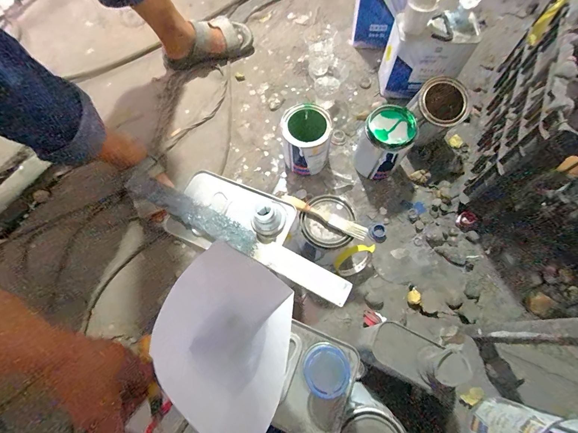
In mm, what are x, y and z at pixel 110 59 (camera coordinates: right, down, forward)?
(-629, -554, 1011)

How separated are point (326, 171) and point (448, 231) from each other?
30.8 cm

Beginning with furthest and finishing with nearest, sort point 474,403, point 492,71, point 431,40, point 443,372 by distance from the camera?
point 492,71 → point 431,40 → point 474,403 → point 443,372

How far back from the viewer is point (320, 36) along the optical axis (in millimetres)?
872

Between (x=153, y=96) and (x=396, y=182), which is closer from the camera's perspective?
(x=396, y=182)

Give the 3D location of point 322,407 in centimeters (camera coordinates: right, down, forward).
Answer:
(3.6, 20.5, 30.8)

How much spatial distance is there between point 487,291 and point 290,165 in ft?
1.689

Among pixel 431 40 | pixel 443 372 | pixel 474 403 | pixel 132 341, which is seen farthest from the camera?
pixel 431 40

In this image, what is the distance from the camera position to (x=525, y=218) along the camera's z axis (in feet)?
1.855

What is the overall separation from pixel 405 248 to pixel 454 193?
0.174 meters

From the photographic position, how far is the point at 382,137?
0.573 meters

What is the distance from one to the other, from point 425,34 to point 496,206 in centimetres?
41.7

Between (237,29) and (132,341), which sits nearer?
(132,341)

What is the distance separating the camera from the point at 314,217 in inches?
20.74

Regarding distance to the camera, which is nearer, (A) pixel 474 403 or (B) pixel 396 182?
(A) pixel 474 403

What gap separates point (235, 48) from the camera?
82.6 centimetres

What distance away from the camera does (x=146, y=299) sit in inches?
24.77

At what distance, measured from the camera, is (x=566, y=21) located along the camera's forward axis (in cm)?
47.8

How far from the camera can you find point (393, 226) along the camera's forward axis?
659 mm

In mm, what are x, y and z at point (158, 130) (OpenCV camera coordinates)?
(-354, -235, 778)

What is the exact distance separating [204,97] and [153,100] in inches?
5.94

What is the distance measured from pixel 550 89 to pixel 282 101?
55.3cm

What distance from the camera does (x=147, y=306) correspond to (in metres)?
0.625
